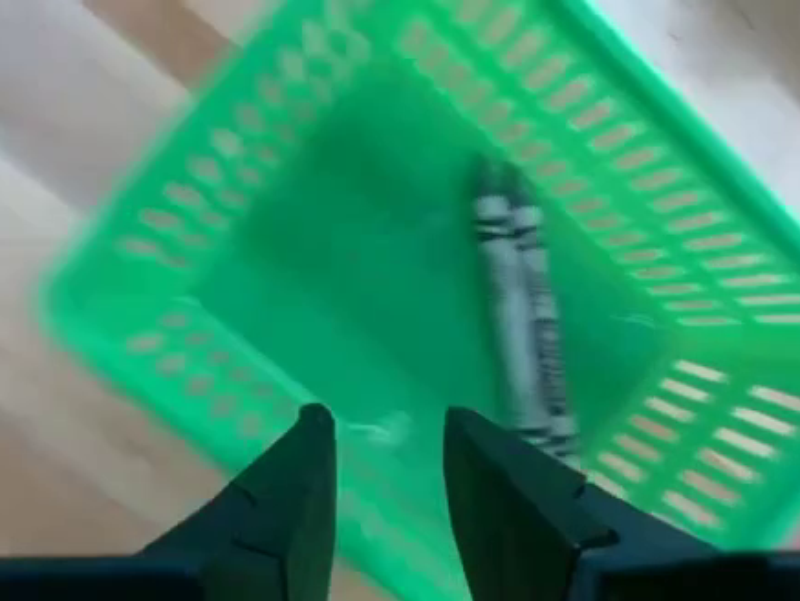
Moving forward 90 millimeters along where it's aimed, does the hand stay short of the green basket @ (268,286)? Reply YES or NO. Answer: NO
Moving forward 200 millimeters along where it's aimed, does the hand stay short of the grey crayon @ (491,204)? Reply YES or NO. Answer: NO
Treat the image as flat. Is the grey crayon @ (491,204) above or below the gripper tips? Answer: Above
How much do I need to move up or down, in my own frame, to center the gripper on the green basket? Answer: Up 9 millimeters
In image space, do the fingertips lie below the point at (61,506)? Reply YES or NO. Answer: NO
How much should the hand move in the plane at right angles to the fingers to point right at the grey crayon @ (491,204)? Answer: Right 31 millimeters / up 30 millimeters
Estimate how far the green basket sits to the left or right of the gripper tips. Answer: Left 31 millimeters
